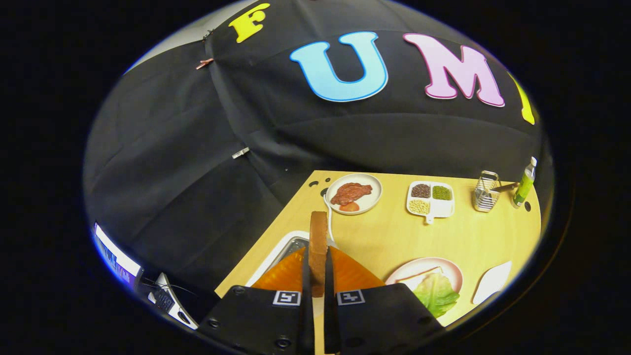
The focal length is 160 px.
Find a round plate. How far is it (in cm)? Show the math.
Pixel: (365, 179)
Opposite edges: (325, 198), (382, 190)
Size in pixels = √((382 − 325)² + (198 − 190)²) = 58 px
Actual size ≈ 21.4 cm
Depth = focal length × actual size / size in pixels = 160 × 21.4 / 58 = 59.0 cm
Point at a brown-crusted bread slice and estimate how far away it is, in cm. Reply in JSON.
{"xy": [318, 247], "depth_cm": 12.0}
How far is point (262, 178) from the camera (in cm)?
94.1
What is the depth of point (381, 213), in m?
0.491
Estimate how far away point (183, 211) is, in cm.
55.3
